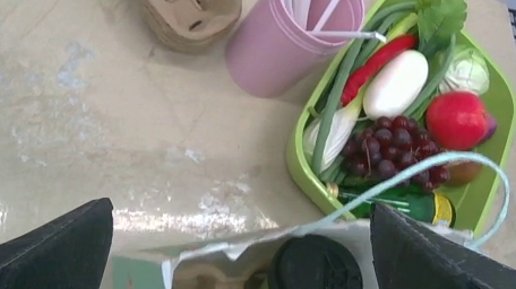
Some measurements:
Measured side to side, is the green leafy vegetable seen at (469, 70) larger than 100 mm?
No.
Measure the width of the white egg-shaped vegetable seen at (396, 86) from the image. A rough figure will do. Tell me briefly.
Around 59 mm across.
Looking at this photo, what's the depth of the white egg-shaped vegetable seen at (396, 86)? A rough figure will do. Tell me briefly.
Looks like 568 mm.
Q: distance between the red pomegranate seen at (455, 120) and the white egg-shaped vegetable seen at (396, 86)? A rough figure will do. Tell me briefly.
Estimated: 86 mm.
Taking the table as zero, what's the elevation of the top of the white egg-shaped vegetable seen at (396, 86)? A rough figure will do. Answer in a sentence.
It reaches 82 mm.
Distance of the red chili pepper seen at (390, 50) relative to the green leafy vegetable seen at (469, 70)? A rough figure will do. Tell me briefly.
Roughly 115 mm in a straight line.
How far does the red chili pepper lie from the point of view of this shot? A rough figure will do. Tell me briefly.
About 587 mm from the camera.
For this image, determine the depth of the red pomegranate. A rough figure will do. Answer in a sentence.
Its depth is about 563 mm.
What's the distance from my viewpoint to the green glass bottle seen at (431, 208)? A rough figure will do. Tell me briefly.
Estimated at 550 mm.
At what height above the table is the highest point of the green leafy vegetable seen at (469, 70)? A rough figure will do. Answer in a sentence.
Its top is 107 mm up.
